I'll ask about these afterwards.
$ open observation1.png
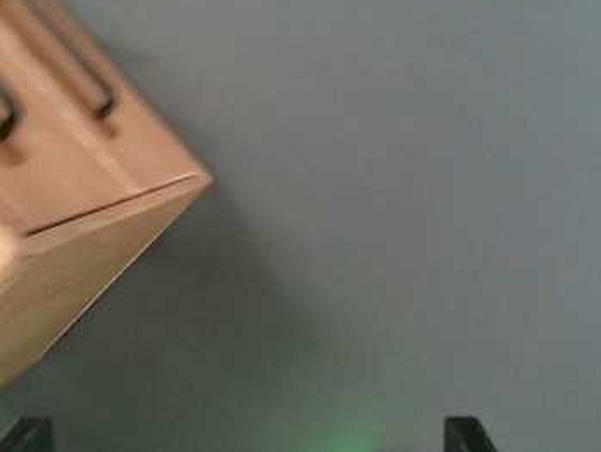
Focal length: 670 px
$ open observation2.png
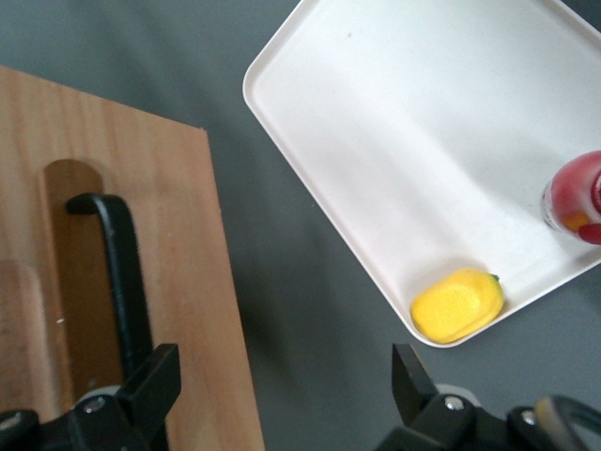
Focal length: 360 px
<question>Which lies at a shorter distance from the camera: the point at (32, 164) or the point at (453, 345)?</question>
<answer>the point at (32, 164)</answer>
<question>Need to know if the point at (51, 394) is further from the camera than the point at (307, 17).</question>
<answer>no</answer>
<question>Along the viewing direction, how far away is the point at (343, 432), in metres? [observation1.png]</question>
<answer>~0.785 m</answer>
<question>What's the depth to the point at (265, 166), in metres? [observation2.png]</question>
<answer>~0.436 m</answer>
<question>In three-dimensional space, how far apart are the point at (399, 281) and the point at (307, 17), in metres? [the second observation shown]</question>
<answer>~0.302 m</answer>
